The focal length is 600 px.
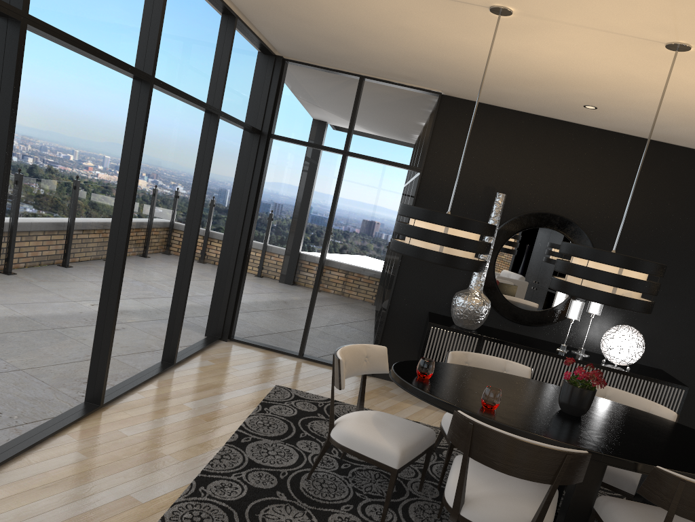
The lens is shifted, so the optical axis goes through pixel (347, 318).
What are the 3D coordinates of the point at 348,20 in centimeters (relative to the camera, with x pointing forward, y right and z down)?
(388, 1, -193)

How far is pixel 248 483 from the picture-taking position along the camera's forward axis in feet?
10.8

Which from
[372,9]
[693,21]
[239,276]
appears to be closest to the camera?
[693,21]

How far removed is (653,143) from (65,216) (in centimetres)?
483

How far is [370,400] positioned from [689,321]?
304 cm

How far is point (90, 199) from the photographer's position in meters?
3.21

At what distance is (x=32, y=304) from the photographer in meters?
2.95

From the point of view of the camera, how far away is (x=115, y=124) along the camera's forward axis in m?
3.27

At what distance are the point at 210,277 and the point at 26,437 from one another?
8.00 ft

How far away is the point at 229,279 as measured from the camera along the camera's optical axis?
5.84 meters

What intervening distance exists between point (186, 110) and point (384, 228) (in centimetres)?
226

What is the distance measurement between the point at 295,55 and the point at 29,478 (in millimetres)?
4053

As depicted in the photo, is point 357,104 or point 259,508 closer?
point 259,508

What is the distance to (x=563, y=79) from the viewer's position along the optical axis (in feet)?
13.3

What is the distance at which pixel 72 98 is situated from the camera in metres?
2.86

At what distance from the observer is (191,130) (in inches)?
166

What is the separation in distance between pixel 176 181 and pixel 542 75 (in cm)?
263

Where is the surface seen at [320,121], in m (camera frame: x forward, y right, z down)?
(5.61, -0.25, -1.84)

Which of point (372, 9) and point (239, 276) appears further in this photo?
point (239, 276)

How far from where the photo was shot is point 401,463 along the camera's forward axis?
124 inches

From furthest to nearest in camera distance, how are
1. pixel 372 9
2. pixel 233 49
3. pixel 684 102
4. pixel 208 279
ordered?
pixel 208 279 → pixel 233 49 → pixel 684 102 → pixel 372 9

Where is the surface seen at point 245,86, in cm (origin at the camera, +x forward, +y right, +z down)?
(504, -86, -195)

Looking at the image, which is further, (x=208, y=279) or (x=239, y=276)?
(x=239, y=276)
